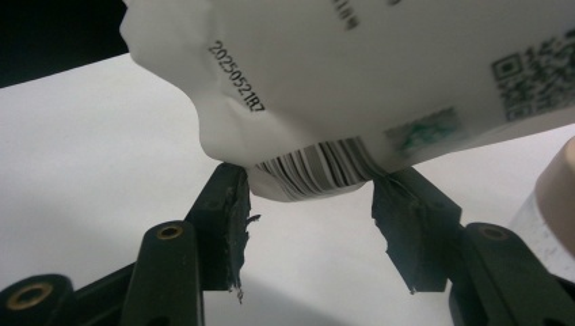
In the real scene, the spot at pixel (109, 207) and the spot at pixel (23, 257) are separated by 47mm, point to point.
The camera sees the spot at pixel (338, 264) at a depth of 160mm.
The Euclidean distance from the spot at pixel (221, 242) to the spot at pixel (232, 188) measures 15mm.
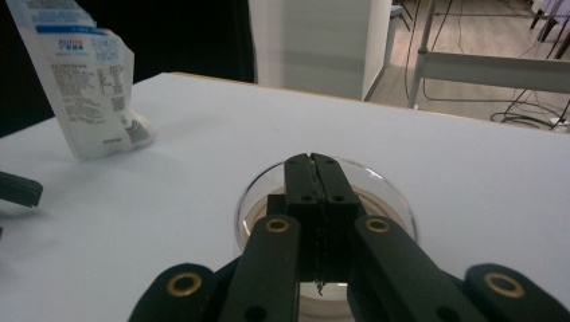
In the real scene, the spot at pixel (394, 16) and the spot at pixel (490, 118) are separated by 1040mm, point to point.
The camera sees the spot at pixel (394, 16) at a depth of 2185mm.
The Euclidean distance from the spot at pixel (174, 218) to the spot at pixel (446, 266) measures 235mm.
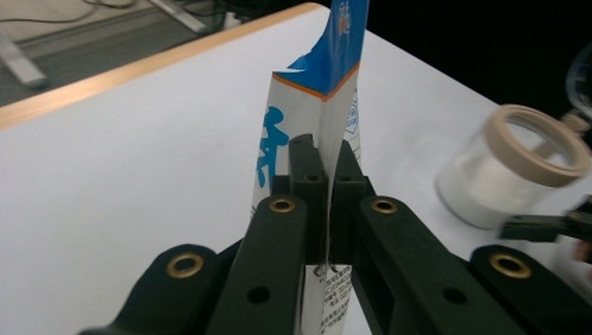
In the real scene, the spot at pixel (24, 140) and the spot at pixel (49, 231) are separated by 96mm, point to point.
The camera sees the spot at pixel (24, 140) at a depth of 255mm.
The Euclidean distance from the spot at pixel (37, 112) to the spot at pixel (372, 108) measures 358mm.
